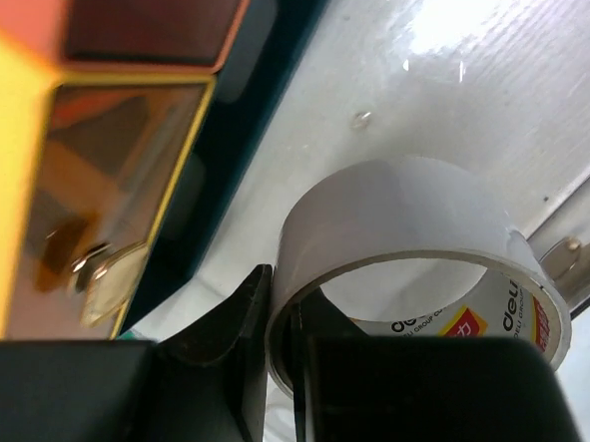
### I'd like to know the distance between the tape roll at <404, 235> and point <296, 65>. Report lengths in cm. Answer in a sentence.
Measured point to point, the tape roll at <404, 235> and point <296, 65> are 15.3 cm apart.

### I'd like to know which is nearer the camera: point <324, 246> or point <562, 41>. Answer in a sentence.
Between point <324, 246> and point <562, 41>, the one closer to the camera is point <324, 246>.

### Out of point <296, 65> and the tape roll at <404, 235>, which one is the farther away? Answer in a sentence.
Comparing point <296, 65> with the tape roll at <404, 235>, the object at greater depth is point <296, 65>.

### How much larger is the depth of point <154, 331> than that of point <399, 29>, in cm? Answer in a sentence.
Subtracting the depth of point <399, 29> from that of point <154, 331> gives 13.5 cm.

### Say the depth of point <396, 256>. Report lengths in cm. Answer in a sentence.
The distance between the lens and point <396, 256> is 9.2 cm.

